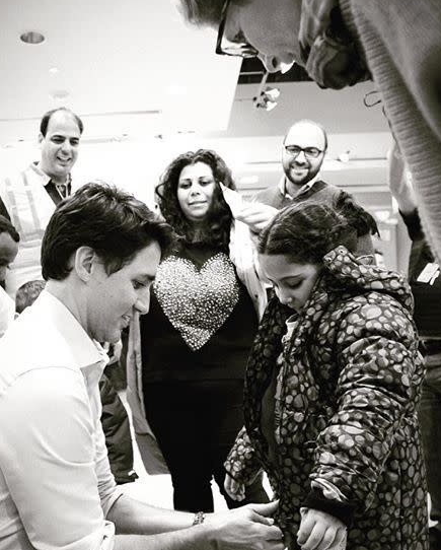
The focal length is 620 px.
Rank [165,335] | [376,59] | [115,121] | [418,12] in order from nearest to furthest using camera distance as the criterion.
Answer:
[418,12] < [376,59] < [165,335] < [115,121]

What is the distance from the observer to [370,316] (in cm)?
123

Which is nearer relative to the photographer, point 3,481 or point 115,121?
point 3,481

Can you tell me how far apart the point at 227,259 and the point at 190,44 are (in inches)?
52.7

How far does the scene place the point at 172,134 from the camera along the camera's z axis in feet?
14.2

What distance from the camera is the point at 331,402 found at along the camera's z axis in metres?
1.28

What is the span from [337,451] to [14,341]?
0.59 m

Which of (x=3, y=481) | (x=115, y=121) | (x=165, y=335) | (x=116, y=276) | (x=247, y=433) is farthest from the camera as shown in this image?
(x=115, y=121)

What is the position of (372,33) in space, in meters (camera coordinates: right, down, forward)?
(0.11, -0.18, 0.48)

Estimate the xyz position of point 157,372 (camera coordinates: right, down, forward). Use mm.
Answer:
(-206, 321, 2017)

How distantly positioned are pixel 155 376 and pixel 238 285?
406 mm

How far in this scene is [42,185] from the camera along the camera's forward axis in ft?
7.48

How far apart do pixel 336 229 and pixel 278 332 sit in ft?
0.89

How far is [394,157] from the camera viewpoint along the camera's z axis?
1654 mm

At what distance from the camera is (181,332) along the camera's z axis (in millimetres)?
2014

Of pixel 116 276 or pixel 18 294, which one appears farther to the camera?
pixel 18 294

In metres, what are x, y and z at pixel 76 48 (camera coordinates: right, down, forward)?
(-0.69, -1.08, 3.00)

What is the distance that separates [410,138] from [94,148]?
420cm

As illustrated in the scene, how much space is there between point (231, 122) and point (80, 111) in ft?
3.88

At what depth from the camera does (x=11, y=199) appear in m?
2.24

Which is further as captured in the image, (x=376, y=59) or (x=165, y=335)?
(x=165, y=335)

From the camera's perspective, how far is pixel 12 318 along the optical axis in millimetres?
2297

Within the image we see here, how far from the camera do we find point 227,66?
11.1 feet
